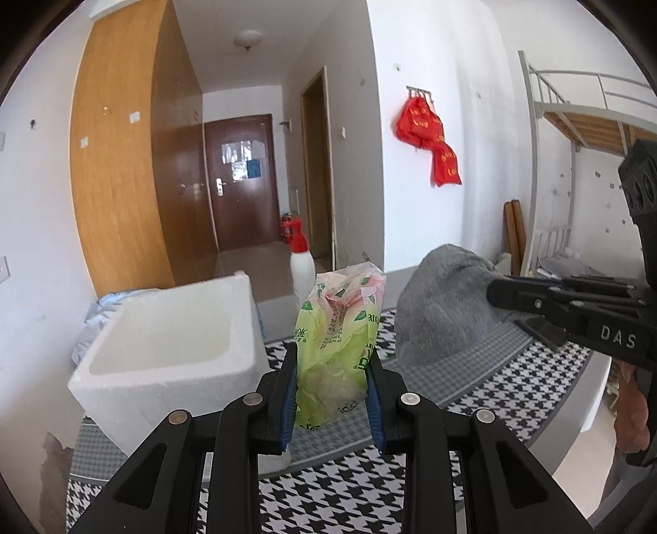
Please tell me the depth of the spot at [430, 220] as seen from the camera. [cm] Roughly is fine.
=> 159 cm
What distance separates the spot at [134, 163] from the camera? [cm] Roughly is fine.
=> 91 cm
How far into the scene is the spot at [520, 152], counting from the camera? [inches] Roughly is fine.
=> 65 in
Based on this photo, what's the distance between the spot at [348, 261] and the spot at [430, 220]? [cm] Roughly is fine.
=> 79 cm
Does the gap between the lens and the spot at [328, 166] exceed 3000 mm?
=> No
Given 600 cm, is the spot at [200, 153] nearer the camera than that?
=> Yes
